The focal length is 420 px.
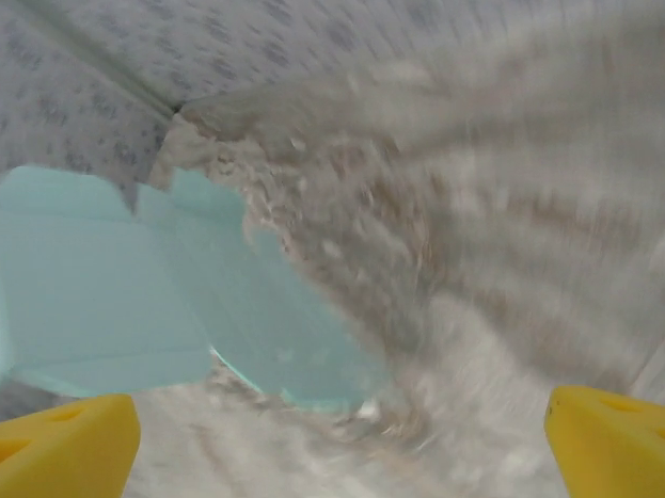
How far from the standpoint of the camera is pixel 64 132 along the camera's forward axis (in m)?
0.692

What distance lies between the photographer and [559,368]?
0.320 meters

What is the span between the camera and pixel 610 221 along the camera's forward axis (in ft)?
1.111

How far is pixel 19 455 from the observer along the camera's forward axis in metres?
0.066

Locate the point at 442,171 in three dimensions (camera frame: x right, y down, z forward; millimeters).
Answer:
(117, -82, 441)

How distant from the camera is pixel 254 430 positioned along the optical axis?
0.447 meters

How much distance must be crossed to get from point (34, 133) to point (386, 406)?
67.3 cm

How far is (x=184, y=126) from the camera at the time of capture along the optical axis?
0.760 meters

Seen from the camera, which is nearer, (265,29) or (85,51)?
(265,29)

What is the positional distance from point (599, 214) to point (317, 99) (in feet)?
1.286

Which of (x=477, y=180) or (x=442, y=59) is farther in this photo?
(x=442, y=59)

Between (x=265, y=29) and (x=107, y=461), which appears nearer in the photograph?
(x=107, y=461)

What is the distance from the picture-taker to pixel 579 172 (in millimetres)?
366

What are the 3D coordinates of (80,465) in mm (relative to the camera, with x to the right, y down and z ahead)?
(-46, 39, 75)

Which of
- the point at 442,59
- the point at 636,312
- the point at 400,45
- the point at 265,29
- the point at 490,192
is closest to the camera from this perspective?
the point at 636,312

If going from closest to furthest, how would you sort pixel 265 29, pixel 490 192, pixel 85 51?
pixel 490 192, pixel 265 29, pixel 85 51

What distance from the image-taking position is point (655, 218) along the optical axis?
322 mm

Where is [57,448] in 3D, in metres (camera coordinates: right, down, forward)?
(-0.046, 0.034, 0.070)

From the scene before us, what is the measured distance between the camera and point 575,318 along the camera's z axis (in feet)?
1.072

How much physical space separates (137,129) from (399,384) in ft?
2.276

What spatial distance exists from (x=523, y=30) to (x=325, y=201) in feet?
0.953

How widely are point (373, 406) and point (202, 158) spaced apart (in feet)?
1.619

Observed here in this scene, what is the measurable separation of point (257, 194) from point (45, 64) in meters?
0.425
